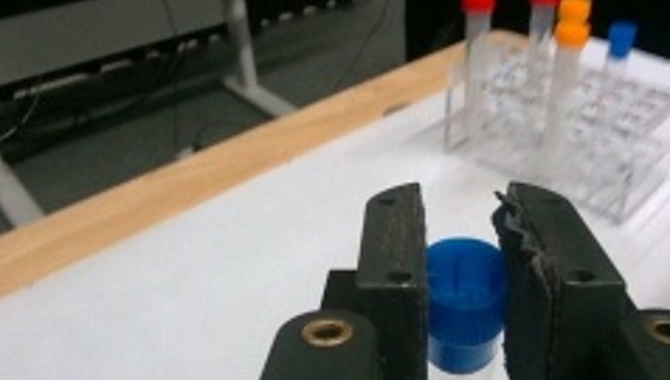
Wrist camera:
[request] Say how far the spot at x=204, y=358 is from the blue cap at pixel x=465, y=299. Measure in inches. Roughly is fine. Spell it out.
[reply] Eleven inches.
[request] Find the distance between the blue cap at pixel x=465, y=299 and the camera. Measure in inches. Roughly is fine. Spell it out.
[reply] Three inches.
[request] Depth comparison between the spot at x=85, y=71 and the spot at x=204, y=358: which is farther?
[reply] The spot at x=85, y=71.
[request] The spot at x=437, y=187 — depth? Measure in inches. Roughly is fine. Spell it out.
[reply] Eighteen inches.
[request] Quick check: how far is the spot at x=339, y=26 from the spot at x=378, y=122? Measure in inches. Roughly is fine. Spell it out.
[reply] Eighty-two inches.
